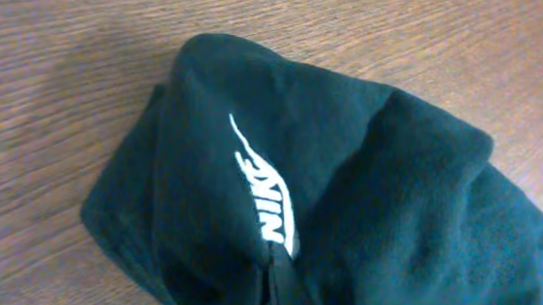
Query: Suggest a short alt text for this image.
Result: Close-up of rumpled dark fabric with a white brand logo, resting on wood.
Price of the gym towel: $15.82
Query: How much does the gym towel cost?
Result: The gym towel costs $15.82.
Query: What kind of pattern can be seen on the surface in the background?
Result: It has a brown wood grain pattern.
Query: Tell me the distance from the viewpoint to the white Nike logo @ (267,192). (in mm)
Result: roughly 97 mm
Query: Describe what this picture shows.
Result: A crumpled dark teal piece of fabric with a white logo on it lies on a brown wooden surface.
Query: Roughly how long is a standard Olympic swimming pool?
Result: 50 metres
